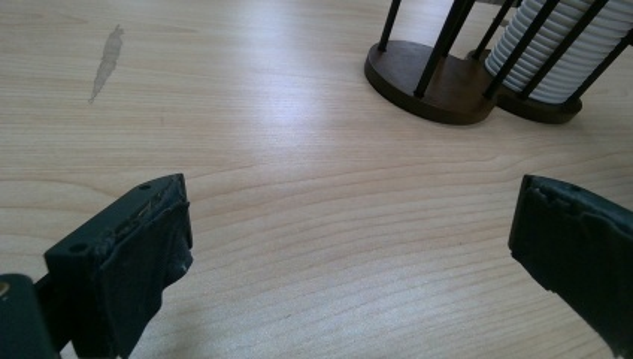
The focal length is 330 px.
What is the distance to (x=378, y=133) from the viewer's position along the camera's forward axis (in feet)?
0.68

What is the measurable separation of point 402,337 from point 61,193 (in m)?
0.15

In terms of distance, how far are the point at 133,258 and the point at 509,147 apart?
244 mm

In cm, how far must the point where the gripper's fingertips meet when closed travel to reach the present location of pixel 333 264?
3.5

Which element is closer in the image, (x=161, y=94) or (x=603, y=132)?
(x=161, y=94)

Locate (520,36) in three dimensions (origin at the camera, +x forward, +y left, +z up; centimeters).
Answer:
(25.4, -16.1, 11.3)

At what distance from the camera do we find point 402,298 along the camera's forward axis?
0.13 metres

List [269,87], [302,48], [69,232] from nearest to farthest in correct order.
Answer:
[69,232]
[269,87]
[302,48]

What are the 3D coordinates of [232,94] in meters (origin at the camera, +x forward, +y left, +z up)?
(0.201, 0.052, 0.052)

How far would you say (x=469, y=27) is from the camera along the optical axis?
40.6 centimetres

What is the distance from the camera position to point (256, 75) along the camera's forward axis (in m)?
0.22

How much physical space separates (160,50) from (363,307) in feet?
0.68

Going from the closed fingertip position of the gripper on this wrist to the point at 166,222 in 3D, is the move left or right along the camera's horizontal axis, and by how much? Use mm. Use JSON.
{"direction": "left", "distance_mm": 44}

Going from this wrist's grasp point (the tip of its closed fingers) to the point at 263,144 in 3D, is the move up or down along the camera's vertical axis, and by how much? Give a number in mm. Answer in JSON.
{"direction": "up", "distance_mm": 27}

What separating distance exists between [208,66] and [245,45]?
4.5cm

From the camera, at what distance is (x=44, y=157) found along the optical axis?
0.14 metres

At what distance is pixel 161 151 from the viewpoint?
157 millimetres

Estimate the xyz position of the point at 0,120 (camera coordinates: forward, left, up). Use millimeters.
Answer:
(149, 146, 27)

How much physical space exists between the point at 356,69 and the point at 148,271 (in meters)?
0.23

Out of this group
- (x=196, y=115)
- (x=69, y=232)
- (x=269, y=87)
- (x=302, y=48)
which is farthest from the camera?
(x=302, y=48)

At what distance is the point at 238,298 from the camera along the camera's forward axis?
0.385 ft

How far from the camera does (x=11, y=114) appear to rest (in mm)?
153

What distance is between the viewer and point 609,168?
9.47 inches

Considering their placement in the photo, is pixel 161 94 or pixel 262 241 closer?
pixel 262 241

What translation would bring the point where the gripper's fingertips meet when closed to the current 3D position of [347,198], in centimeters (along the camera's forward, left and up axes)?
(4.9, -0.6, -0.2)

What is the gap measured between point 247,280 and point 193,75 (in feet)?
0.47

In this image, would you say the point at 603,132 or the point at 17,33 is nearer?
the point at 17,33
